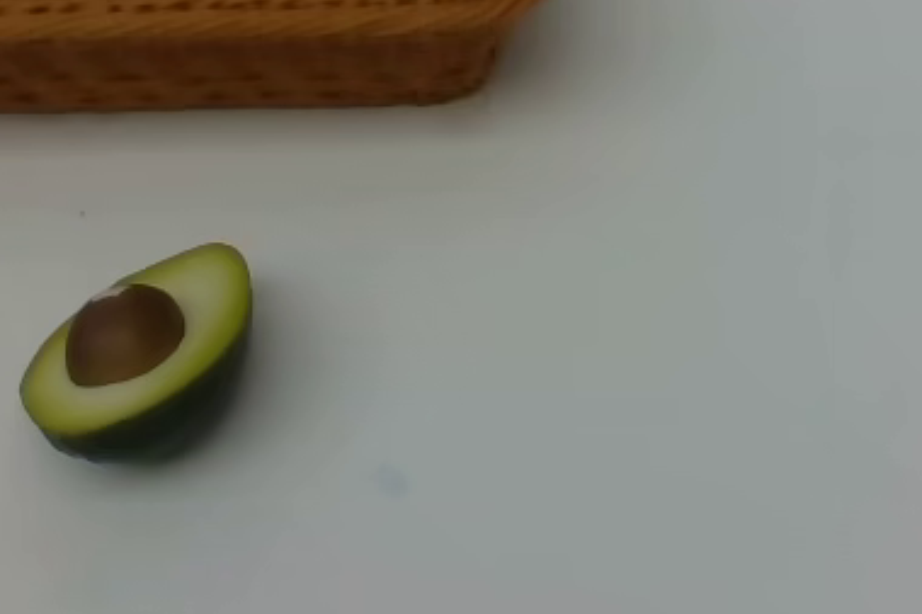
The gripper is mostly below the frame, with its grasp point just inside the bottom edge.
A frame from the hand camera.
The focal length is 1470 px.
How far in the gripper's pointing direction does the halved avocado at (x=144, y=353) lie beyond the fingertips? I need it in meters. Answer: 0.294 meters
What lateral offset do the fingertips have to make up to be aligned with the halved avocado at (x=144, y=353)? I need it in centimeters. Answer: left 9.9 centimeters
